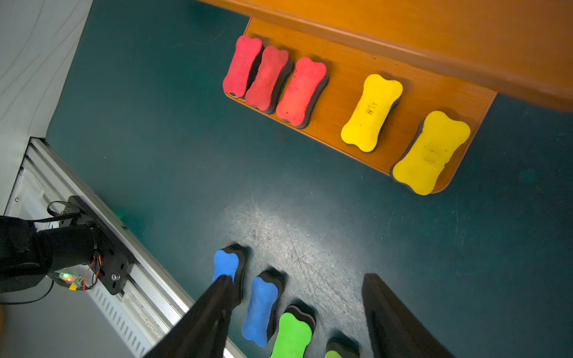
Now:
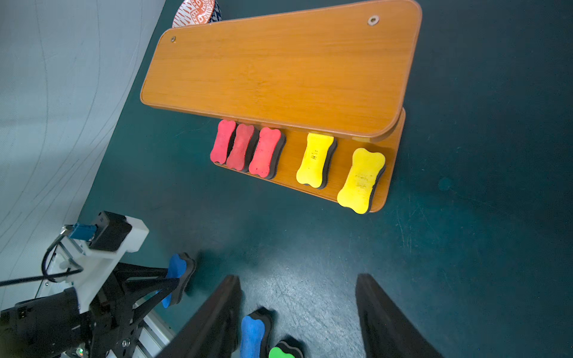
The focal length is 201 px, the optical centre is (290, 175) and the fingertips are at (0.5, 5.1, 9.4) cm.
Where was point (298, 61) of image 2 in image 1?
out of view
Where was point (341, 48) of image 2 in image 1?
out of view
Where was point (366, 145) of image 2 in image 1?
[444, 109]
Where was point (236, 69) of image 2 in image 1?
out of view
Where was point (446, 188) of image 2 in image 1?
[528, 182]
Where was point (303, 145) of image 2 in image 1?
[355, 93]
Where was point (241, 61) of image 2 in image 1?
out of view
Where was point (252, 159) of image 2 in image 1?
[282, 98]
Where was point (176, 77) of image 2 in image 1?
out of view
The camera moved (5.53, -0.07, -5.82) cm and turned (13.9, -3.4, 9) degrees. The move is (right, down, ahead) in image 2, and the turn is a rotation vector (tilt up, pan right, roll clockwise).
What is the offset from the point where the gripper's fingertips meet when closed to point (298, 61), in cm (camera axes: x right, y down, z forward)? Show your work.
In image 1: out of view, so can't triangulate
Depth by eye ≈ 16.5 cm
Right of the camera ≈ 0.7 cm
Down from the camera ≈ -8.7 cm
Offset = (right, down, depth) - fingertips = (0.7, -8.7, 16.5) - (0.5, 5.1, 9.4) = (0.2, -13.8, 7.1) cm
Would the fingertips close on that exact spot? no
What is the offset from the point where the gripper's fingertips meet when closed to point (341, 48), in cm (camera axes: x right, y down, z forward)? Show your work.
In image 1: out of view, so can't triangulate
Depth by eye ≈ 15.2 cm
Right of the camera ≈ 3.9 cm
Down from the camera ≈ -9.0 cm
Offset = (right, down, depth) - fingertips = (3.9, -9.0, 15.2) - (0.5, 5.1, 9.4) = (3.4, -14.1, 5.8) cm
Would the fingertips close on that exact spot? no
